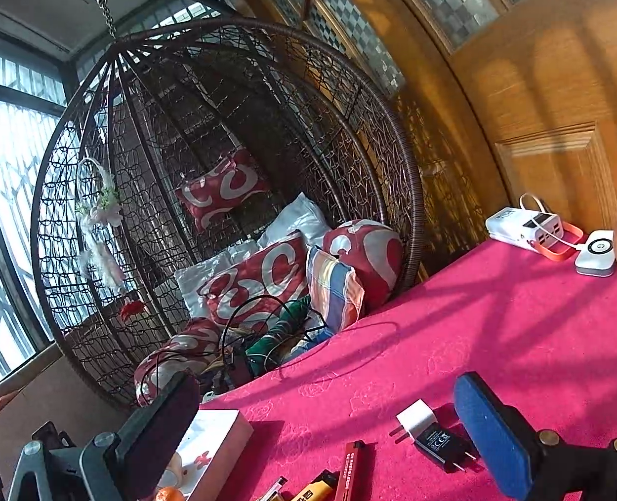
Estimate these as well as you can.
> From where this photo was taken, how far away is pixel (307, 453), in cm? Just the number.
27.9
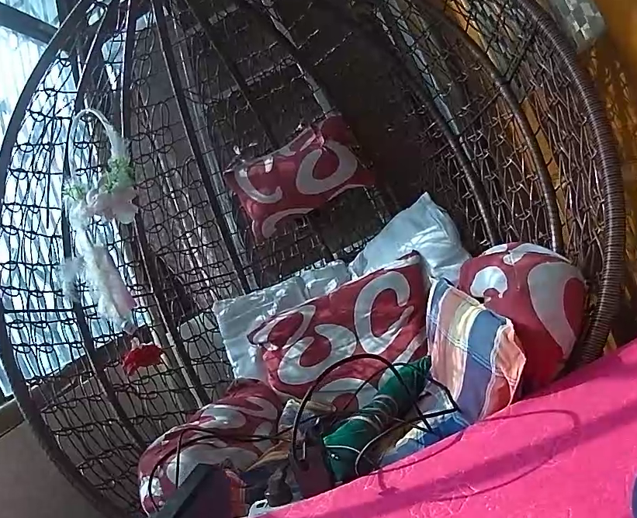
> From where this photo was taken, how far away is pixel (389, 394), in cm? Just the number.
70.5
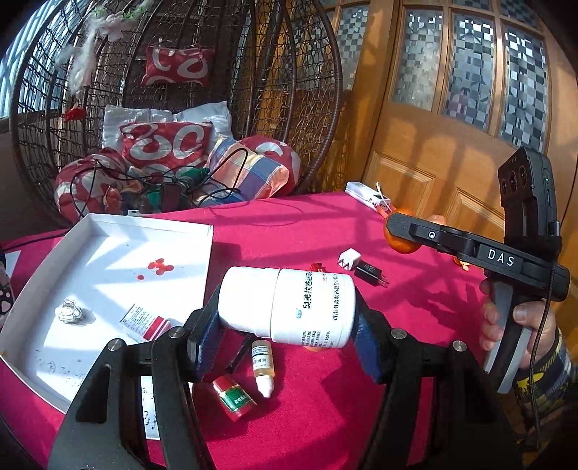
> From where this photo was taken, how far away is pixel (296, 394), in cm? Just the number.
17.9
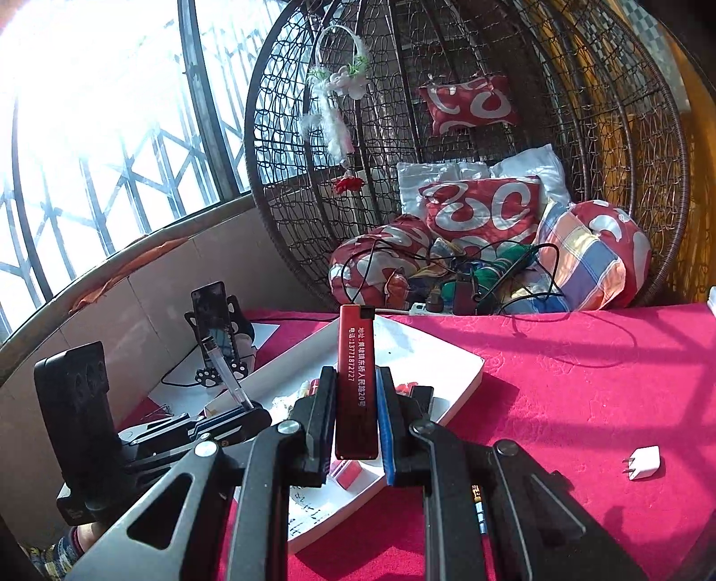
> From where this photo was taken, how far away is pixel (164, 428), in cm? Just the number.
15.4
